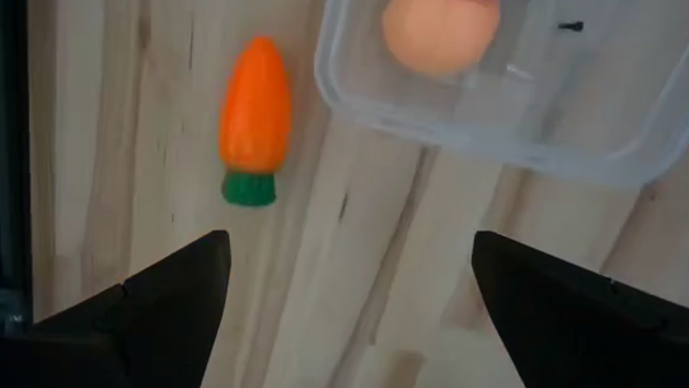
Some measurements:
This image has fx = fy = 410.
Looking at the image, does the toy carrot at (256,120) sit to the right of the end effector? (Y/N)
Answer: N
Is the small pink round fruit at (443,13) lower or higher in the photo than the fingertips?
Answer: higher
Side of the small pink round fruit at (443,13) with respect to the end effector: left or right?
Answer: right
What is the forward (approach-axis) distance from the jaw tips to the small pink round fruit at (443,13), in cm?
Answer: roughly 9.3 cm
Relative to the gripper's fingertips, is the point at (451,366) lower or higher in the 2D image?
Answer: lower
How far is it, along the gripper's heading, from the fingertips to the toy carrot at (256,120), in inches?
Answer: roughly 4.6 in
